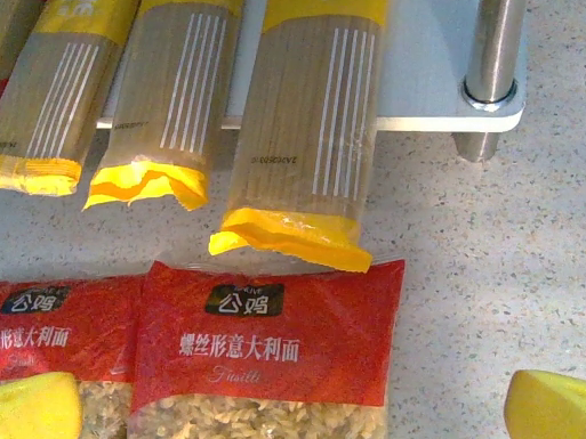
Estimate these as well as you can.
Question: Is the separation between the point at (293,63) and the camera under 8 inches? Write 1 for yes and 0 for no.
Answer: 0

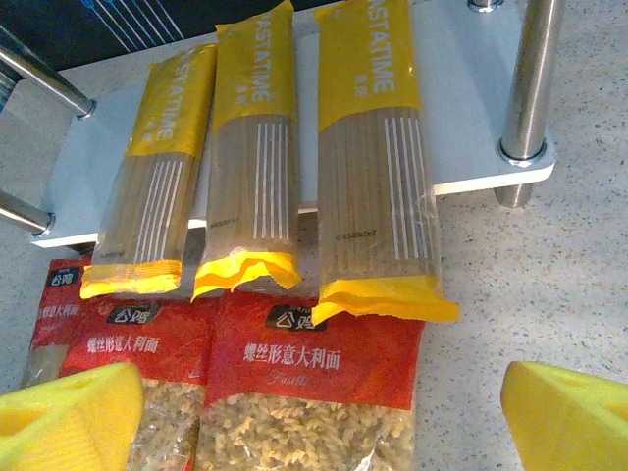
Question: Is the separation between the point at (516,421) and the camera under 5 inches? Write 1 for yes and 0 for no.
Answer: 1

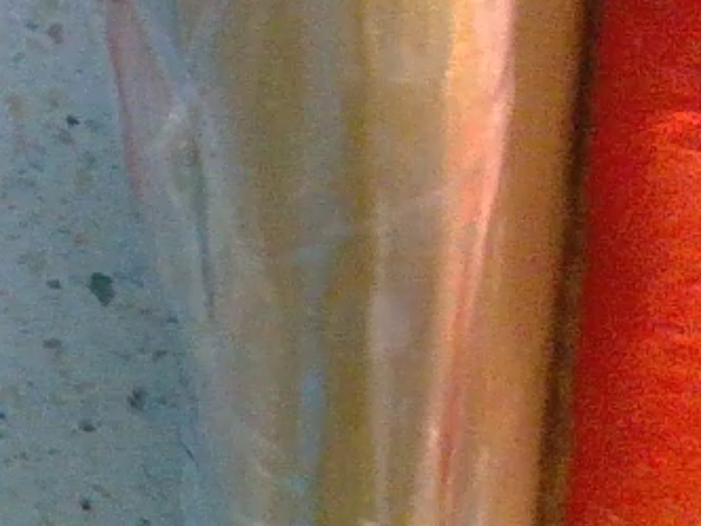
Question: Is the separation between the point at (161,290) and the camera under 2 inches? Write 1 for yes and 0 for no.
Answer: 0

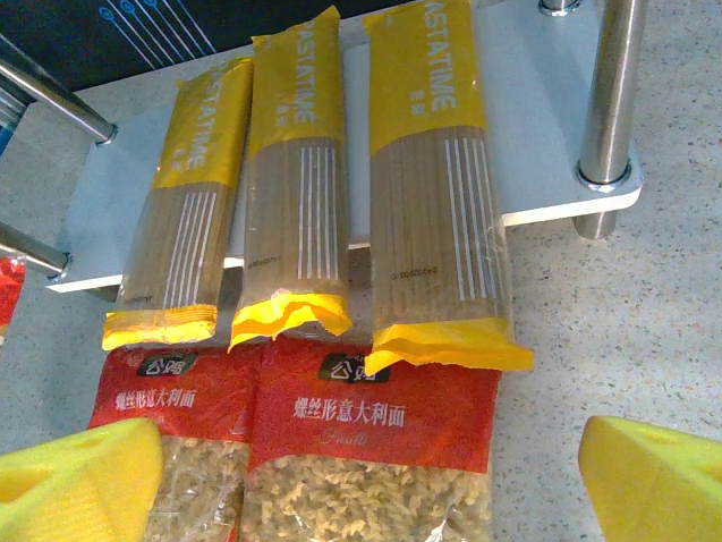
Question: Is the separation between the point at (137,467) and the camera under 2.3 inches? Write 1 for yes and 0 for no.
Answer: 0

